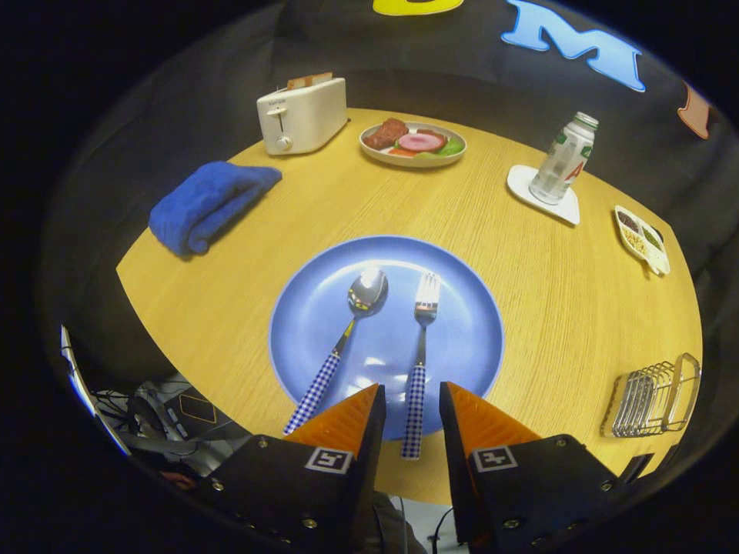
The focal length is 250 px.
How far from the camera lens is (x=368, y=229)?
0.296m

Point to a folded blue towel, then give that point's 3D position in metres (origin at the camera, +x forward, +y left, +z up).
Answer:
(209, 205), at (0.269, 0.214, 0.107)

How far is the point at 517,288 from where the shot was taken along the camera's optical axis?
237mm

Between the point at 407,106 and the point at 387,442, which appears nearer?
the point at 387,442

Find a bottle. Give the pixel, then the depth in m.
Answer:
[564,158], 0.248 m

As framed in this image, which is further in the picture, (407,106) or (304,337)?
(407,106)

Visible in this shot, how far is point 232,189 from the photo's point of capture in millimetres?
291

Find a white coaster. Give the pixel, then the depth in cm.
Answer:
(521, 181), 35.1 cm

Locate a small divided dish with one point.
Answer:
(641,238)

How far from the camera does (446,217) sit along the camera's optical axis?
303mm

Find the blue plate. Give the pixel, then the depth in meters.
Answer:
(303, 307), 0.229 meters

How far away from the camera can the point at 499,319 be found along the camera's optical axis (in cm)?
19.0

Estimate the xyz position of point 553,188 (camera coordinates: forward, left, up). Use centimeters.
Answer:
(29.8, -28.2, 16.8)

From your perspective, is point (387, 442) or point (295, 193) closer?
point (387, 442)

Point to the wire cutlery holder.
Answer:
[653,399]

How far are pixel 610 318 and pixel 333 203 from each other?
1.334 feet

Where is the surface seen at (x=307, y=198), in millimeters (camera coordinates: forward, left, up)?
(343, 93, 129)

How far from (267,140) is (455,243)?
1.368 feet

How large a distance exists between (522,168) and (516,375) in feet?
1.374

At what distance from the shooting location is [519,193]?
32.7 cm

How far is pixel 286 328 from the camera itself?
0.693 feet

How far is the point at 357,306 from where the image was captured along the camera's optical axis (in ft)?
0.731

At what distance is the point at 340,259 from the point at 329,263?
0.012 meters
